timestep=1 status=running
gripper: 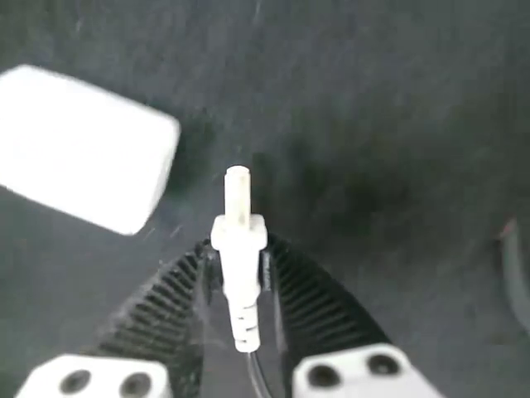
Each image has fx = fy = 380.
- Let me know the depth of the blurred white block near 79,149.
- 10.1 centimeters.
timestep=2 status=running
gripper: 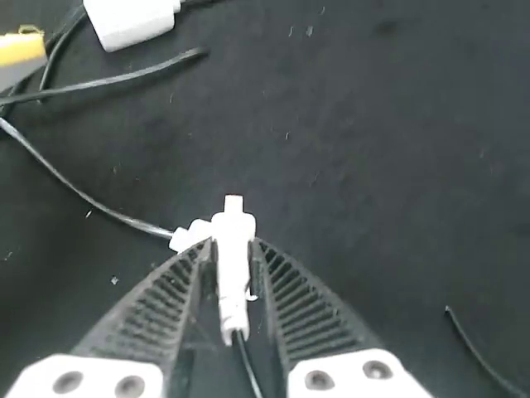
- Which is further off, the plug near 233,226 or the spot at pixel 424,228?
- The spot at pixel 424,228.
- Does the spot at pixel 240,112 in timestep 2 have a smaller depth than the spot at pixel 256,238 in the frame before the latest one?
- No.
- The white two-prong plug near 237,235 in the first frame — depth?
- 11.7 centimeters.
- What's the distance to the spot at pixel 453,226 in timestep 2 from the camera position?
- 23.0 centimeters.
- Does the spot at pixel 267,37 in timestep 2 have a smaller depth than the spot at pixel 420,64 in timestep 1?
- No.
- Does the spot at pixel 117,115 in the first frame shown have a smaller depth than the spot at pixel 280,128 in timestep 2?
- Yes.
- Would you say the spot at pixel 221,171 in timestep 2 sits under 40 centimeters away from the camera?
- Yes.
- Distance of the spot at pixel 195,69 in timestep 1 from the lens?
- 10.2 centimeters.
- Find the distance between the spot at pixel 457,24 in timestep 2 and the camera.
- 26.4 centimeters.
